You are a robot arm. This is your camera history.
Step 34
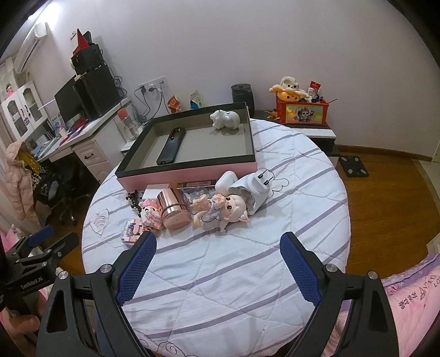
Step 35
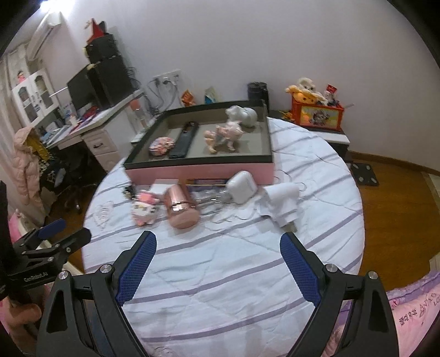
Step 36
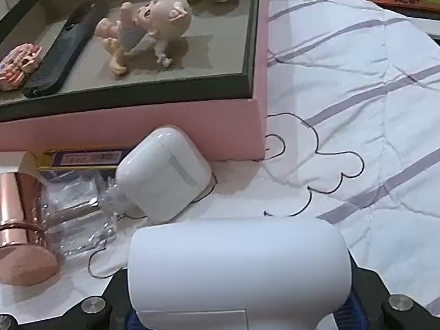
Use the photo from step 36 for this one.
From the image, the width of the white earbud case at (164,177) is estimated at 42 millimetres.
